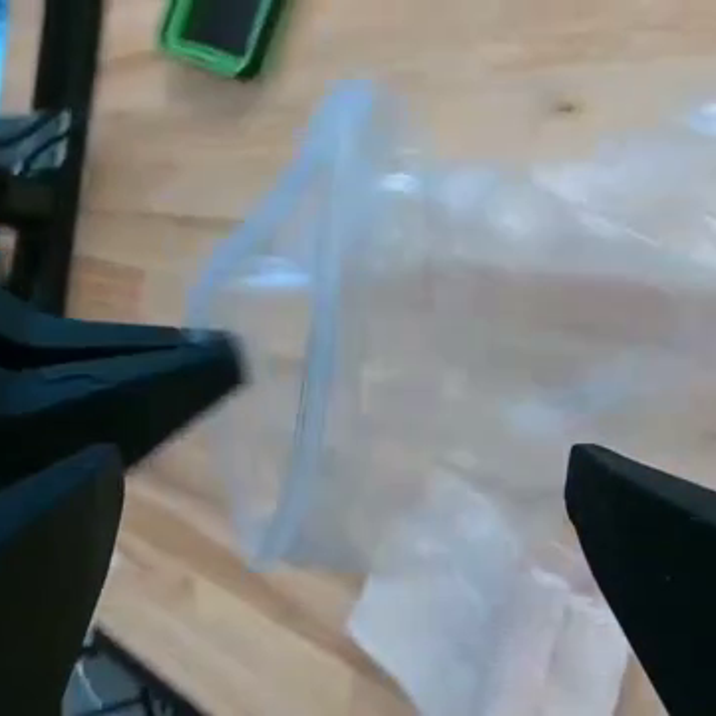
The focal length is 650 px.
The forward offset of the bag near (496,259) from the gripper's fingertips along the gripper's axis is 24.1 cm.
To reach the bag near (496,259), the hand has to go right.
